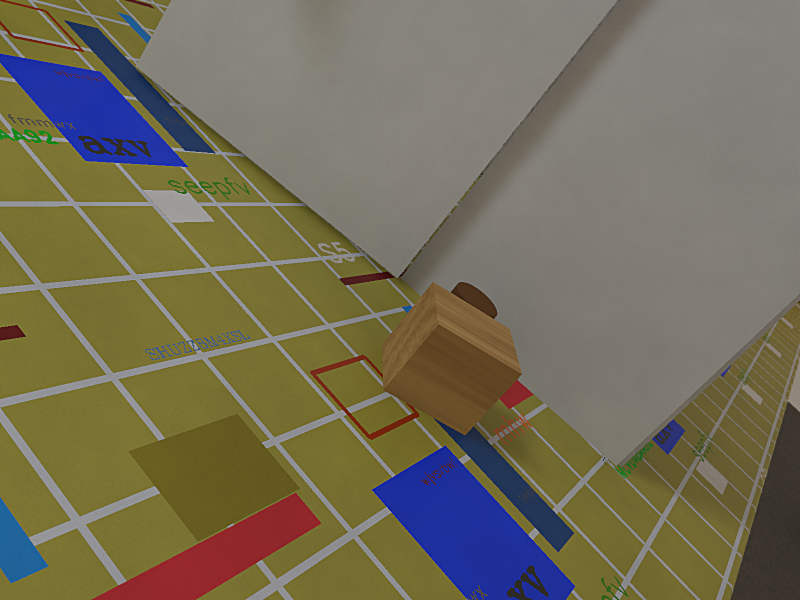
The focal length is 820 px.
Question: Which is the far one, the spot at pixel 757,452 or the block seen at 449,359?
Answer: spot at pixel 757,452

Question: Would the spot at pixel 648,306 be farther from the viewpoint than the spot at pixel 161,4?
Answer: no

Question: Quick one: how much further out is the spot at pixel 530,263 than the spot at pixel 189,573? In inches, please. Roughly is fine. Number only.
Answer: 8

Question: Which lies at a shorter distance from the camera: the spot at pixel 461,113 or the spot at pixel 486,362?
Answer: spot at pixel 486,362

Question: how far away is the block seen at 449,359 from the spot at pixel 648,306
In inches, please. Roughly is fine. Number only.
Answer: 5

